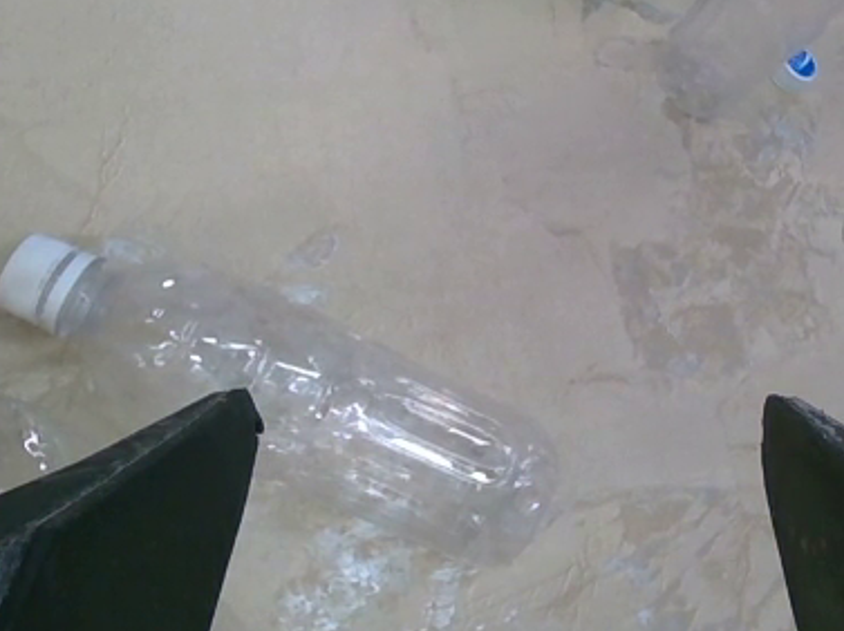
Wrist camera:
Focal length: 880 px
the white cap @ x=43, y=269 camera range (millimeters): 301
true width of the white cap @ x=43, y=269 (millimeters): 24
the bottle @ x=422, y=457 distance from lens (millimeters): 382
